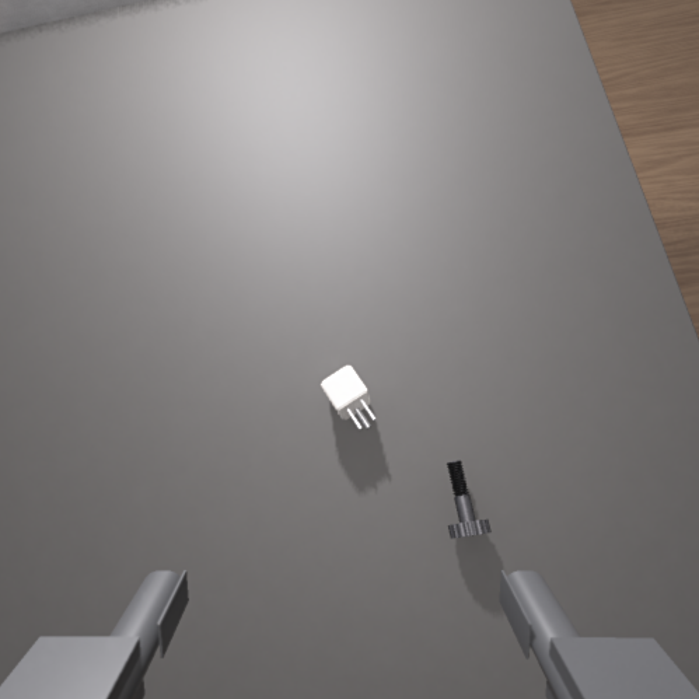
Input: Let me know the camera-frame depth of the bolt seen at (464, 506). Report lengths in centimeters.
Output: 34.9 cm
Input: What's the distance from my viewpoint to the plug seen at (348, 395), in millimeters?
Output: 372 mm
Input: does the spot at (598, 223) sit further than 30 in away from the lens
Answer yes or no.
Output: no
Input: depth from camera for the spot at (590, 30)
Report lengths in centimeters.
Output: 176.0 cm
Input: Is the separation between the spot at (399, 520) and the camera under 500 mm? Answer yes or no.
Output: yes
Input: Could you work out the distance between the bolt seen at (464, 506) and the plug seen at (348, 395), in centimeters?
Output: 11.5 cm
